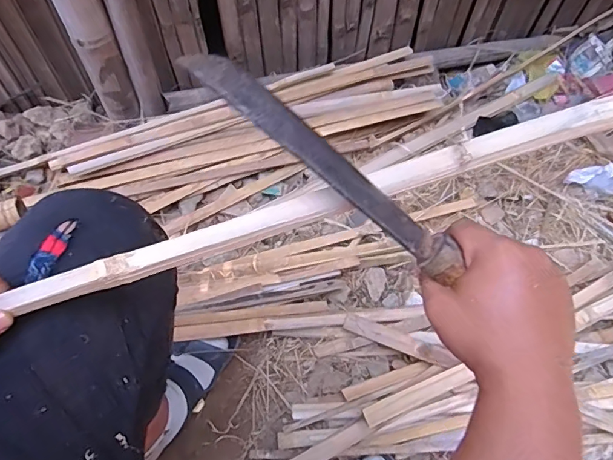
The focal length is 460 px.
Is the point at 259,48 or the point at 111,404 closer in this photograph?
the point at 111,404

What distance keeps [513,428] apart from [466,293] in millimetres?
86

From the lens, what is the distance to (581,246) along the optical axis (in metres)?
0.882

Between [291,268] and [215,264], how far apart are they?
0.137 meters

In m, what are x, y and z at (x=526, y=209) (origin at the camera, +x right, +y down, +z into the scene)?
(0.445, -0.041, 0.930)

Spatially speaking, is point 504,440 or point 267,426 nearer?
point 504,440

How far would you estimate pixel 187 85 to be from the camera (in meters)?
0.958

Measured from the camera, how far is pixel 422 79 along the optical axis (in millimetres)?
1035

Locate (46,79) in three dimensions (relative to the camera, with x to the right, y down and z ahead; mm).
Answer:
(-524, -303, 923)

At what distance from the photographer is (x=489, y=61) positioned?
113.3cm

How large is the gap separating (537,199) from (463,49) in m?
0.424

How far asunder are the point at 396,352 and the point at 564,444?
532mm

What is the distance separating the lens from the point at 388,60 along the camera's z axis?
1.004m

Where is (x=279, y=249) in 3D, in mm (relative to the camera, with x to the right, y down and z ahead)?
(-50, 36, 857)

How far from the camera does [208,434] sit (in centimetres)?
73.3

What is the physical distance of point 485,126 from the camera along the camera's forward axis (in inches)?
40.60

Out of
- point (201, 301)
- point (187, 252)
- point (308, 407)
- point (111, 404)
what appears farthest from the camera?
point (201, 301)

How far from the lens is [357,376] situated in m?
0.757

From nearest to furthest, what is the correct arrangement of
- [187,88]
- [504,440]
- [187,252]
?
[504,440] < [187,252] < [187,88]

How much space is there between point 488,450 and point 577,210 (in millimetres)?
826

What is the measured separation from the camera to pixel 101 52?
0.823 meters

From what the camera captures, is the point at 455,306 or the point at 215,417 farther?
the point at 215,417

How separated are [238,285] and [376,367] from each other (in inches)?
10.81
